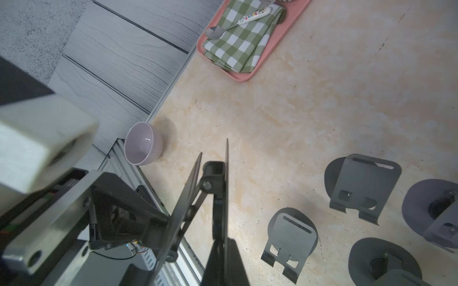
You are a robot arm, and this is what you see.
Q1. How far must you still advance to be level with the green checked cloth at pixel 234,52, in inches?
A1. 15.7 in

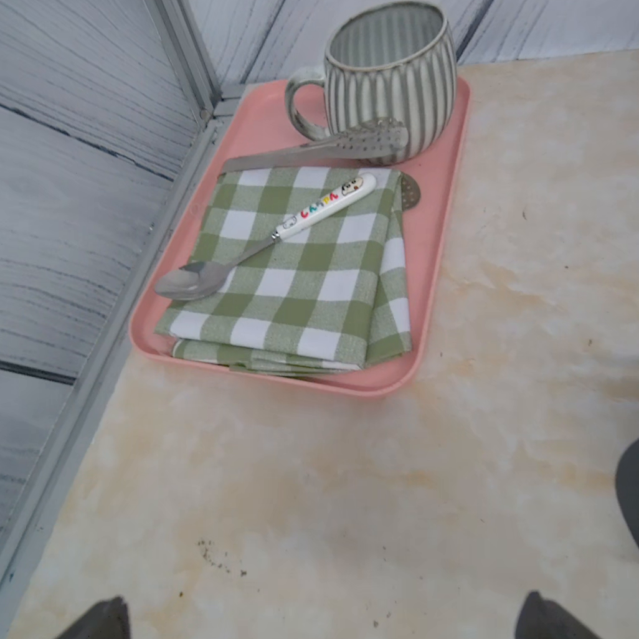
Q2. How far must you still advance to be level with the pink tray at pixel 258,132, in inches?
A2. 15.9 in

